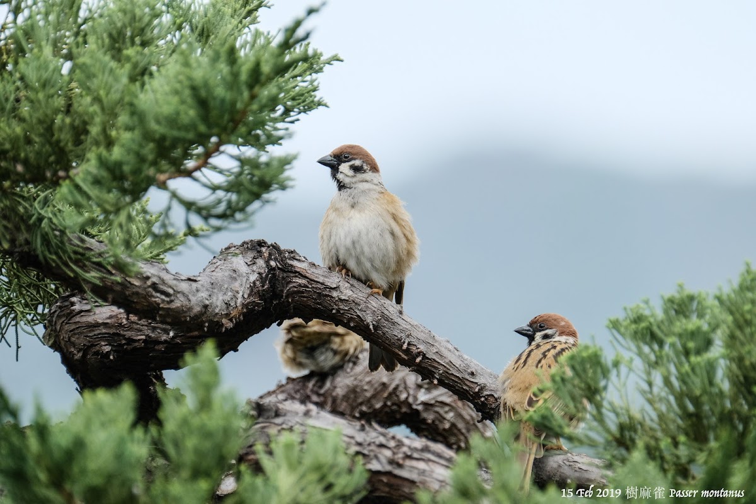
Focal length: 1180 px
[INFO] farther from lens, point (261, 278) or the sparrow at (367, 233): the sparrow at (367, 233)
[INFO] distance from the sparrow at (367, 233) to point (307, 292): 108 millimeters
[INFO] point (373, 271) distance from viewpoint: 652 millimeters
